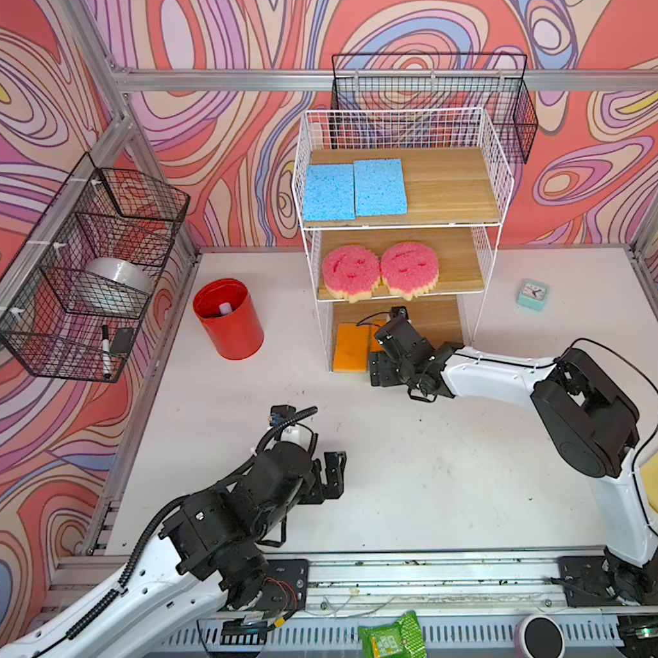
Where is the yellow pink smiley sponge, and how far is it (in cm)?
(410, 269), 80.4 cm
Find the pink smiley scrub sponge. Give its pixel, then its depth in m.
(351, 271), 0.807 m
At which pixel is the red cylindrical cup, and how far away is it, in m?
(225, 306), 1.005 m
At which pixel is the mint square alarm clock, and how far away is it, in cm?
(534, 295), 111.3 cm
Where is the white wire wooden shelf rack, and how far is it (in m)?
(397, 208), 0.696 m
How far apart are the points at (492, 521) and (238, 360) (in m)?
0.602
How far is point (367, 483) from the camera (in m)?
0.867
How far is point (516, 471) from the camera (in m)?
0.871
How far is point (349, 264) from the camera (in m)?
0.812
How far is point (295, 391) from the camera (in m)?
0.966
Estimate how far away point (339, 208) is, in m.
0.691
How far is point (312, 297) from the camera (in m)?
0.803
